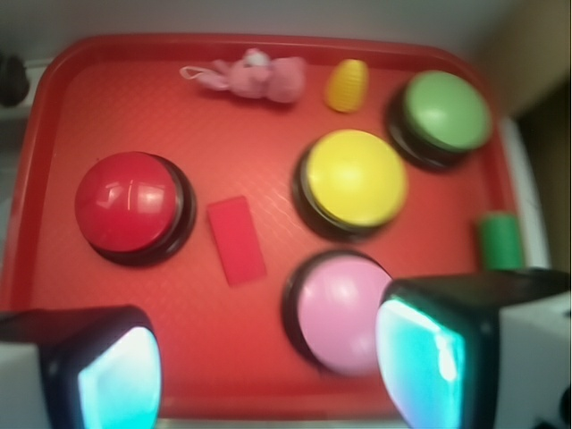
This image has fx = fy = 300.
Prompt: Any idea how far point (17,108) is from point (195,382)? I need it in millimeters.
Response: 281 millimeters

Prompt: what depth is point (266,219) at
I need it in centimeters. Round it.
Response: 23 centimeters

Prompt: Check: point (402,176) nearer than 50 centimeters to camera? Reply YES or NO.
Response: YES

